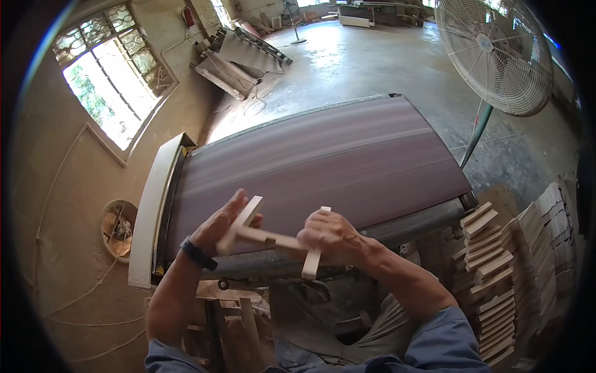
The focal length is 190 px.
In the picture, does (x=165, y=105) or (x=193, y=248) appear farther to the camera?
(x=165, y=105)

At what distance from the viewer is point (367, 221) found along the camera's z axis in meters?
0.42

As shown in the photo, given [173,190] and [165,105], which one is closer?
[173,190]

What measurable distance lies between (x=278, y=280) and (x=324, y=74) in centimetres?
293.8

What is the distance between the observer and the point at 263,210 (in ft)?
1.65

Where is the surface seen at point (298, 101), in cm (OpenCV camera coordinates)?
(-3.4, -112.7, 225.2)

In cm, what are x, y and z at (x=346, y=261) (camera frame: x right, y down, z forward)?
(7.0, 11.1, 27.8)

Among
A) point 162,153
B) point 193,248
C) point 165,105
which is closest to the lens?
point 193,248

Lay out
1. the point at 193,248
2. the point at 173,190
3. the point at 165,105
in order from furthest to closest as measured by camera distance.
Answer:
the point at 165,105 > the point at 173,190 > the point at 193,248

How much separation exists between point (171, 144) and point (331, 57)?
357.1cm

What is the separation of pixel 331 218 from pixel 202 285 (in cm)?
139.6

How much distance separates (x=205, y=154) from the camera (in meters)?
0.69

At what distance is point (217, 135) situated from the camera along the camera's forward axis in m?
2.29

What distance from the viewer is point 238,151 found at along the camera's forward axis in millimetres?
637

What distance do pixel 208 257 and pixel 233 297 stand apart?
1141mm

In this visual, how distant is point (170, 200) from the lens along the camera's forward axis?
0.60 metres

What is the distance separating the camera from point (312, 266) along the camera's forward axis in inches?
9.49

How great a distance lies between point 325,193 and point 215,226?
27.9cm

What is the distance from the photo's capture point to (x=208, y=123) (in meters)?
2.59

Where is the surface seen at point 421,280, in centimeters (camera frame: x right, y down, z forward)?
(20.0, 15.0, 24.4)

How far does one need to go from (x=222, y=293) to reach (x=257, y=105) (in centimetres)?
231.4

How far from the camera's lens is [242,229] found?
301mm
